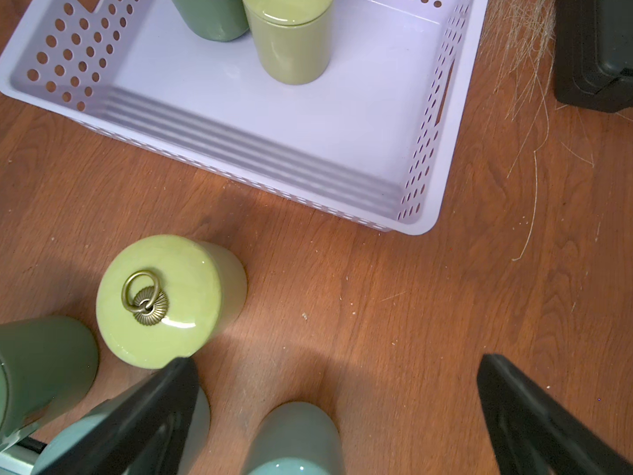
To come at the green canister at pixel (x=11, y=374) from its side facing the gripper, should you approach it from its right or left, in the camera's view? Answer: right
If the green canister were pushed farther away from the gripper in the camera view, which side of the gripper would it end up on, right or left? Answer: left
